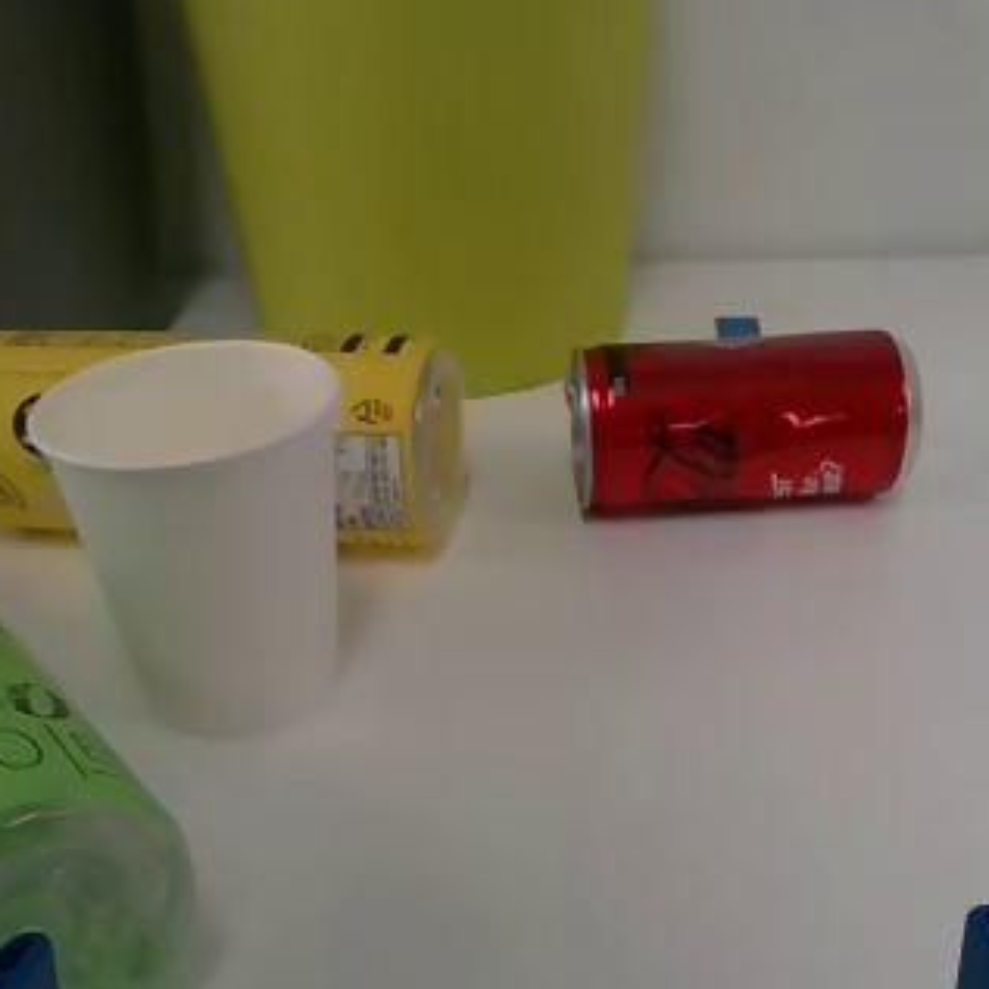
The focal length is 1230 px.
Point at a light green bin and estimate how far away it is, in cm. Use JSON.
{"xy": [407, 20], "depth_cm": 40.4}
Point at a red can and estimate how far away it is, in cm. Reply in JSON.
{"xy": [740, 425], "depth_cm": 37.1}
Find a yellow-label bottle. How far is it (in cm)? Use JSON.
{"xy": [1, 425], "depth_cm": 36.8}
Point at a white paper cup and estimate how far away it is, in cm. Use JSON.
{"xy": [198, 531], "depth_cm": 26.7}
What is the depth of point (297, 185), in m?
0.450
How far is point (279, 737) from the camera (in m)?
0.309
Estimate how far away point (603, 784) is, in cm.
28.9
